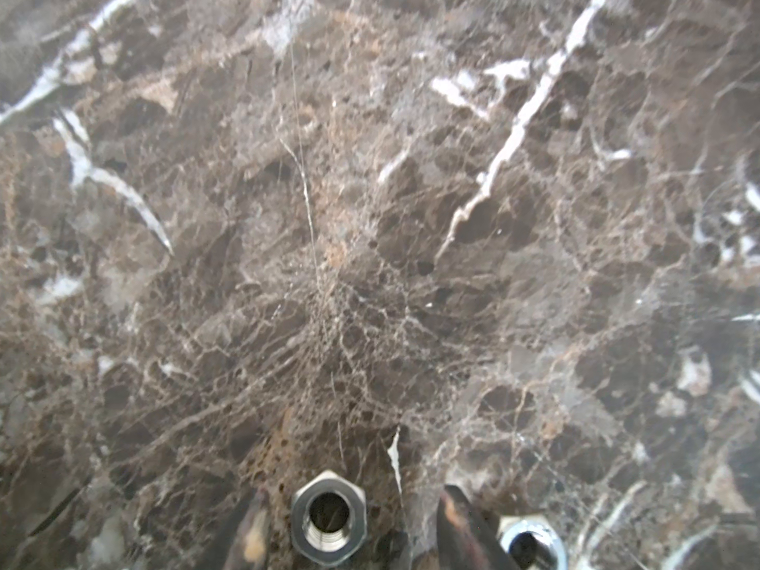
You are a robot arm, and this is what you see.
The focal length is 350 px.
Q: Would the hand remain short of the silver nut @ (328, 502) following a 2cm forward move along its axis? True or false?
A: False.
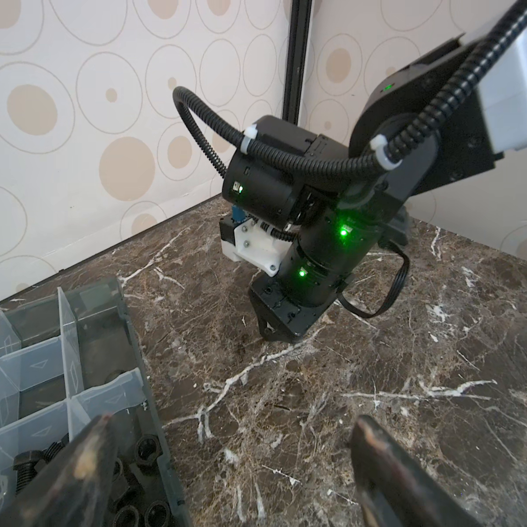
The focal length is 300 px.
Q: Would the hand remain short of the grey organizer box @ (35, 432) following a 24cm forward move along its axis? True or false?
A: False.
